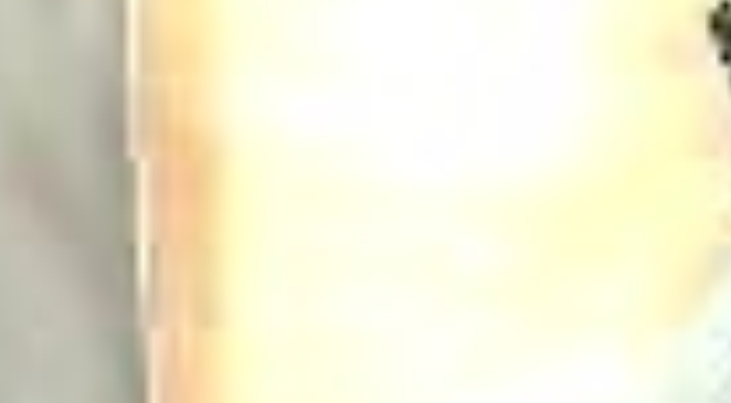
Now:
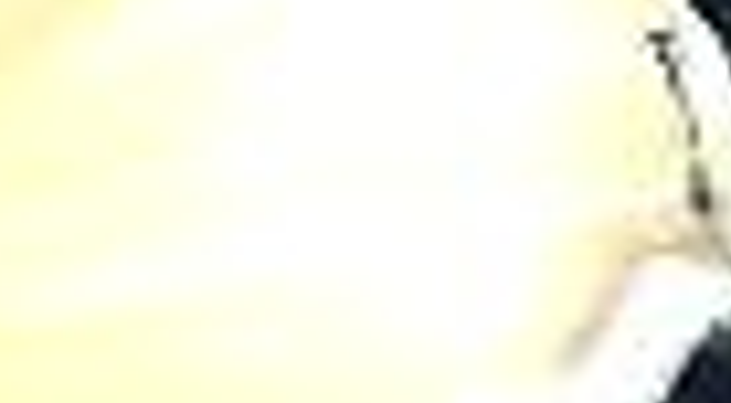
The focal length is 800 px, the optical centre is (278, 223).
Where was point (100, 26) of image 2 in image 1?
out of view
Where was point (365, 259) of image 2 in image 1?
out of view
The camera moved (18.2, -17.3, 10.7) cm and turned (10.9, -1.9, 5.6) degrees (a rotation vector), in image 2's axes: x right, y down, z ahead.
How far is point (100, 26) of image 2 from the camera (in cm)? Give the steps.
In image 1: out of view, so can't triangulate
Estimated depth ≈ 14.9 cm
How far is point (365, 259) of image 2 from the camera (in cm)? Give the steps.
In image 1: out of view, so can't triangulate
Estimated depth ≈ 10.5 cm
